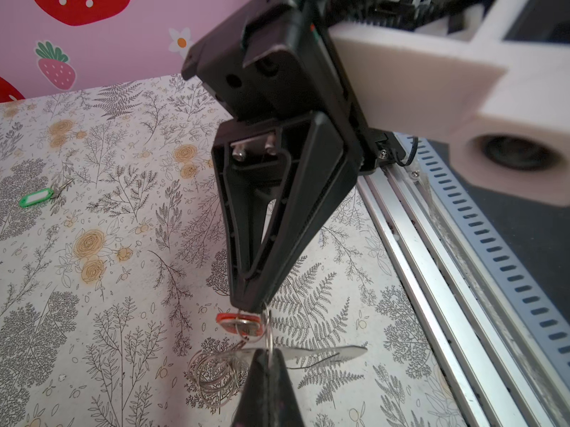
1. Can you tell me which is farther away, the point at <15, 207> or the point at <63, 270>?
point at <15, 207>
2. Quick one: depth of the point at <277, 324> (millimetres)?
247
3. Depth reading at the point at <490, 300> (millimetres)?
262
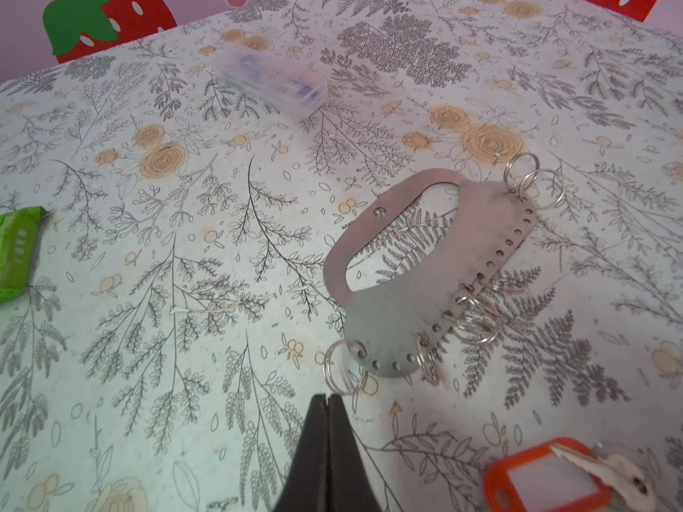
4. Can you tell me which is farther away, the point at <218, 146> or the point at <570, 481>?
point at <218, 146>
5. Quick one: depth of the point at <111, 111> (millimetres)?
274
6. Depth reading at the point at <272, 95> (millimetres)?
252
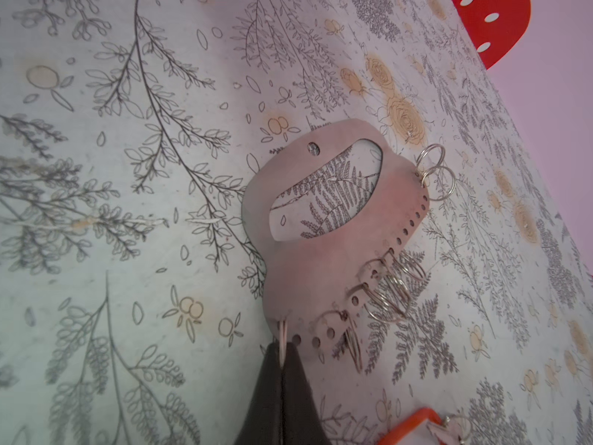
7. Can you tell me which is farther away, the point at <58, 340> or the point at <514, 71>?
point at <514, 71>
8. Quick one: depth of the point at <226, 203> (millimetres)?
107
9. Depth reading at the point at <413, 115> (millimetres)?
210
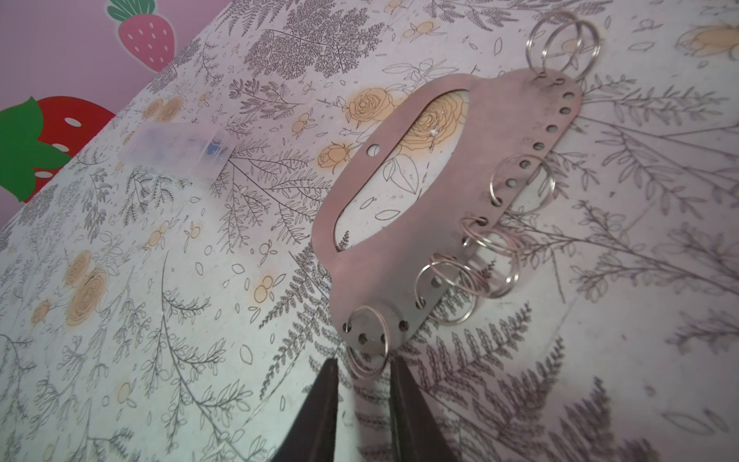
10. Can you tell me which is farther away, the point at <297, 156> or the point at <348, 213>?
point at <297, 156>
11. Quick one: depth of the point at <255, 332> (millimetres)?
130
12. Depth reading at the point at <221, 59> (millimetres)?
280
